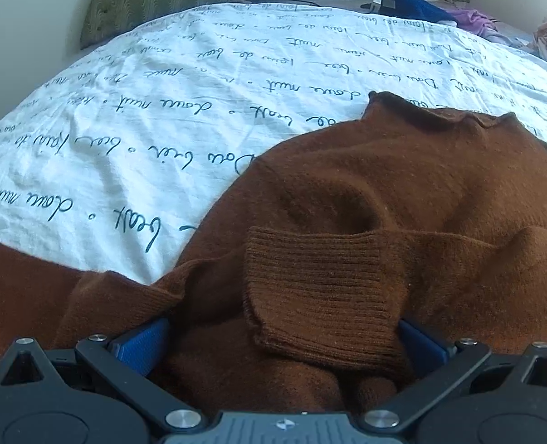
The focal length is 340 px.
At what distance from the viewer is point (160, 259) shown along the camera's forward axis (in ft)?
0.56

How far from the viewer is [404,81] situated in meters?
0.34

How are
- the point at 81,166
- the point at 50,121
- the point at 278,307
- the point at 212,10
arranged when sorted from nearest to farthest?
the point at 278,307, the point at 81,166, the point at 50,121, the point at 212,10

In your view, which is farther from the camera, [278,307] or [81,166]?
[81,166]

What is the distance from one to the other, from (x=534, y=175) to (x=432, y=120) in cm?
10.3

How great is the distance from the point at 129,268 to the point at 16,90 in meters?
0.89

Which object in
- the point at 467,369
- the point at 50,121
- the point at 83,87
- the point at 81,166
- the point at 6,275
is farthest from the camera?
the point at 83,87

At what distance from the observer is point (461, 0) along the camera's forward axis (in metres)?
1.54

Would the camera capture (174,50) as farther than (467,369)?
Yes

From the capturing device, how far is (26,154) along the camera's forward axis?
0.761ft

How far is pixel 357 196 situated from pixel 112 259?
0.14 m

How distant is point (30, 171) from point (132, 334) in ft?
0.66

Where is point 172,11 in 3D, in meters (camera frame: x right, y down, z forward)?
(-0.288, -0.602, 0.795)

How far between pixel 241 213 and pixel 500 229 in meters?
0.15

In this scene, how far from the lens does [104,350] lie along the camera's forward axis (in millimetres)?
83

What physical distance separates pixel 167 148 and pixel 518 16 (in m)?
2.33

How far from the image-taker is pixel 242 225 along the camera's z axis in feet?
0.58

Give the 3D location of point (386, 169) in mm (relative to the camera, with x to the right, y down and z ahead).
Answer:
(75, -36, 216)

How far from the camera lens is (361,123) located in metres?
0.25

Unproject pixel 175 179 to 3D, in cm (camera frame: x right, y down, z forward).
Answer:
(-6.4, -2.9, 21.5)

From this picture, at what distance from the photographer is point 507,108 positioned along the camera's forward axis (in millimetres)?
325

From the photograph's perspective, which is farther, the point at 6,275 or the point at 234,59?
the point at 234,59

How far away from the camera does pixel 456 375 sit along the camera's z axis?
7.0 centimetres
